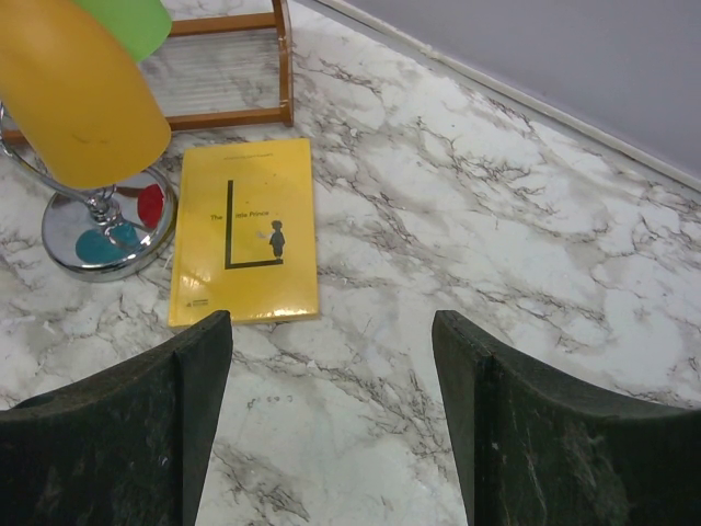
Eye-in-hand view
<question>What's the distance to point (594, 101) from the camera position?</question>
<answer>approx. 50.5 cm</answer>
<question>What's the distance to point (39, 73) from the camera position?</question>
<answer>approx. 23.1 cm</answer>
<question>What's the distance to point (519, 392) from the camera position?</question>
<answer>approx. 7.9 cm</answer>
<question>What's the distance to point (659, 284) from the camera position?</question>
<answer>approx. 43.4 cm</answer>
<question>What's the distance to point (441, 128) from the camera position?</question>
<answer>approx. 52.3 cm</answer>
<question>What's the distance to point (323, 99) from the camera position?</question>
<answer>approx. 54.7 cm</answer>
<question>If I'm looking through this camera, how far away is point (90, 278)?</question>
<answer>approx. 44.9 cm</answer>
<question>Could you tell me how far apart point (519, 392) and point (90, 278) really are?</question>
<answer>approx. 48.0 cm</answer>
